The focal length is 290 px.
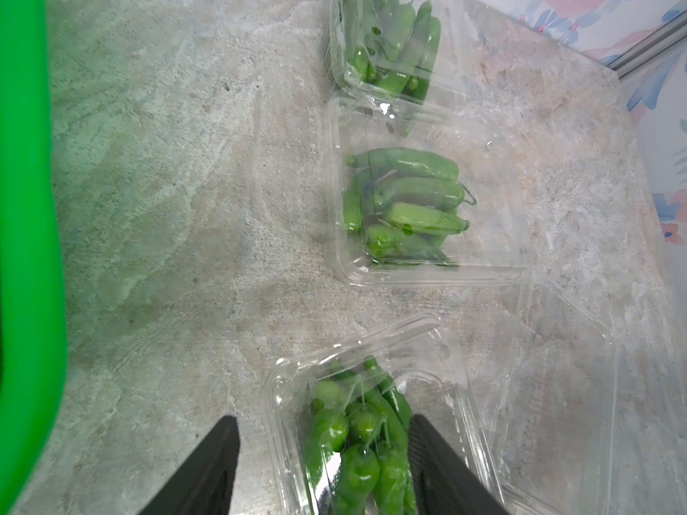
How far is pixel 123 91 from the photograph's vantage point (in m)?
0.20

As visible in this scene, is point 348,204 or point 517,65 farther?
point 517,65

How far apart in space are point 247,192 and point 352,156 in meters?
0.10

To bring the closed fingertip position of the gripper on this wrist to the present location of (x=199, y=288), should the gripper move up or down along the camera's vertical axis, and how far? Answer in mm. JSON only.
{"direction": "up", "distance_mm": 32}

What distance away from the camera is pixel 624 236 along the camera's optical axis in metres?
0.46

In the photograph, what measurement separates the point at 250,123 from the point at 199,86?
46 millimetres

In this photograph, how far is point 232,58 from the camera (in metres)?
0.24

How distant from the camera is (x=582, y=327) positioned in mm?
366

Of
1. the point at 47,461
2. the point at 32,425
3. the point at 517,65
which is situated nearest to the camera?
the point at 32,425

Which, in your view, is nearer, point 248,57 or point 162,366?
point 162,366

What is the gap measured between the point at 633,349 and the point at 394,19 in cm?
47.7

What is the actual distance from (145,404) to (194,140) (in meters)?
0.17

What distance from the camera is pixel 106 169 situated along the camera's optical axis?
7.25 inches

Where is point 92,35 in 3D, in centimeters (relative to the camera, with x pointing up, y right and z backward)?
(15.1, -18.2, -19.9)

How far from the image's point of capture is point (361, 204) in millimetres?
217

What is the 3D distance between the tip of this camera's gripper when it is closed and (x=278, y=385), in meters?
0.12

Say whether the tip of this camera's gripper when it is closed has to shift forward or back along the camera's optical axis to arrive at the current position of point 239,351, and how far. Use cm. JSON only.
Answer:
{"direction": "forward", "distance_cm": 10.1}

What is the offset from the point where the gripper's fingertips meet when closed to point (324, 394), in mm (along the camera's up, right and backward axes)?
(-35, -7, -100)

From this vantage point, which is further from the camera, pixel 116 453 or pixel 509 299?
pixel 509 299

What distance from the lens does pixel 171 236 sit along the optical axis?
19.3 centimetres

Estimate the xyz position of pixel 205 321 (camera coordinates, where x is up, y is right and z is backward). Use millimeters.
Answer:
(-41, -95, -190)

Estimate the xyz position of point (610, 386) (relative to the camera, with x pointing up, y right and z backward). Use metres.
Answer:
(-0.145, 0.317, -0.364)

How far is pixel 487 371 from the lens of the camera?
0.941 ft

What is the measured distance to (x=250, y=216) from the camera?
0.723 feet

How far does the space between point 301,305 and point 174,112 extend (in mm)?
168

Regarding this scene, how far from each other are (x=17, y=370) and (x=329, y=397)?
0.504ft

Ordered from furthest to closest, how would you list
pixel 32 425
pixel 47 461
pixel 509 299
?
1. pixel 509 299
2. pixel 47 461
3. pixel 32 425
